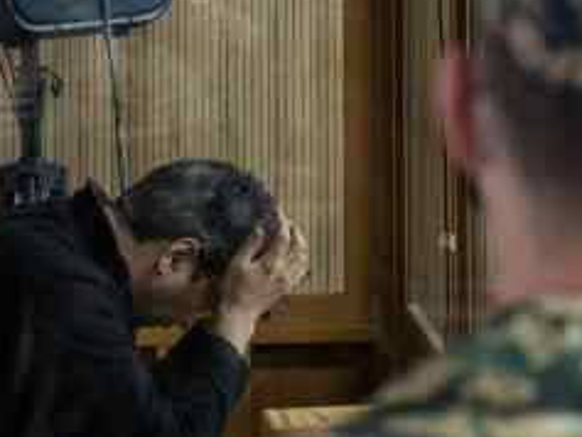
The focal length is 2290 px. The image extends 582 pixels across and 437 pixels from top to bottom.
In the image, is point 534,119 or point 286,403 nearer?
point 534,119

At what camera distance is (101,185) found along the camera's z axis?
2.71 metres

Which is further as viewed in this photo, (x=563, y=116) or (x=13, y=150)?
(x=13, y=150)

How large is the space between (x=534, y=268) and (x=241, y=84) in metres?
1.63

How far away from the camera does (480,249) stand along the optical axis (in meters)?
2.74

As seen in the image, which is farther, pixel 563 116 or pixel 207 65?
pixel 207 65

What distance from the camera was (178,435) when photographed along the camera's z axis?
8.90 feet

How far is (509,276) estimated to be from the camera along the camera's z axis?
1.13m

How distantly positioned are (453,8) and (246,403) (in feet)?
1.74

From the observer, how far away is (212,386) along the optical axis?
2.73 meters

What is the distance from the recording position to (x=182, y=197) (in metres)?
2.74

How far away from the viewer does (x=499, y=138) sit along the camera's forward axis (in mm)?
1135

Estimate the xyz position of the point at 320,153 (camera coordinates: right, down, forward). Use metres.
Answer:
(0.04, -0.08, 2.75)

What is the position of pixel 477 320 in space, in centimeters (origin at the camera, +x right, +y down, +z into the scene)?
(23, 12, 277)

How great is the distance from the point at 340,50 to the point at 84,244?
379 millimetres

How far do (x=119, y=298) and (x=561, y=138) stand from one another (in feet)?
5.39

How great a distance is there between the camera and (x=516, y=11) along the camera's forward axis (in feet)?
3.60

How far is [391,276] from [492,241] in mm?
169

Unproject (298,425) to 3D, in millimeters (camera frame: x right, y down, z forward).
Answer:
(9, 244, 2703)

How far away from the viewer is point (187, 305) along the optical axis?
8.96 feet

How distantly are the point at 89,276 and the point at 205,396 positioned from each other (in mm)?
199
